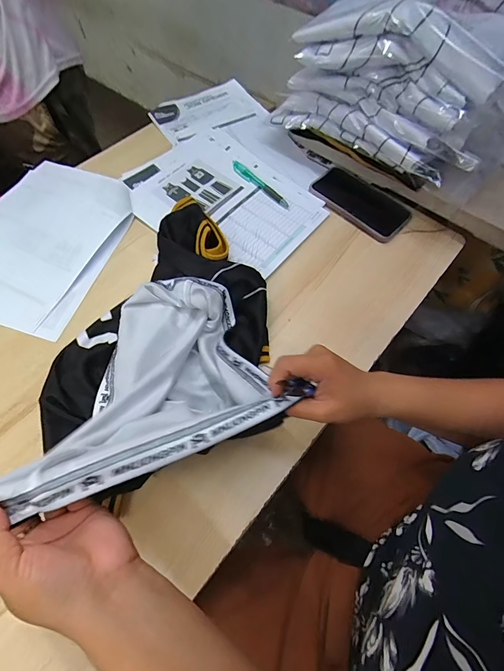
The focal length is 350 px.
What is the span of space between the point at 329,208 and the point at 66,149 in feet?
1.825

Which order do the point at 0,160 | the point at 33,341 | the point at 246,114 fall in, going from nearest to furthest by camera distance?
1. the point at 33,341
2. the point at 246,114
3. the point at 0,160

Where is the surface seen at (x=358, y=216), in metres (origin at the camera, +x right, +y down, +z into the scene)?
(0.179, -0.201, 0.595)

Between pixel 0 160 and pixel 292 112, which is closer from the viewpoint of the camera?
pixel 292 112

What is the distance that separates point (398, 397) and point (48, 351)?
0.430m

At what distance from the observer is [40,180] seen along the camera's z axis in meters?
0.586

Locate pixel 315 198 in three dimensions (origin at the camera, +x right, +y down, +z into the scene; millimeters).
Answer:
(107, -232, 598)

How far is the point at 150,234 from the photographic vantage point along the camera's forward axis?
564 mm

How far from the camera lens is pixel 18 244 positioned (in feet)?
1.747

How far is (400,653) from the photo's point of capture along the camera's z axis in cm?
20.9

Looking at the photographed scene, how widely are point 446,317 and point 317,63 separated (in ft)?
2.063

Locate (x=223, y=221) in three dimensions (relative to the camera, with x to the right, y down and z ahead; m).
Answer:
(-0.046, -0.184, 0.571)

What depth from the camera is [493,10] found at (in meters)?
0.519

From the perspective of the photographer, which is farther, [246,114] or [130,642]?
[246,114]

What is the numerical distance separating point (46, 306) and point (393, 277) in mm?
508

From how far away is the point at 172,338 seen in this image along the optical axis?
1.467 feet

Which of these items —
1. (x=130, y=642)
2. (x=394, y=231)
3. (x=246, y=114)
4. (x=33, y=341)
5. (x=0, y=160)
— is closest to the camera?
(x=130, y=642)

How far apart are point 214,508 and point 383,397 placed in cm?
22.0

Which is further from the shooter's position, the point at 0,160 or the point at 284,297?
the point at 0,160

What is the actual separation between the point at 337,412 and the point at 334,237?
34.5cm

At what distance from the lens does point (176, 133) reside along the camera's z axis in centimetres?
67.9

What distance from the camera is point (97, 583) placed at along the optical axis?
0.231 metres

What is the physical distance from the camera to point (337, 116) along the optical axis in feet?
1.809
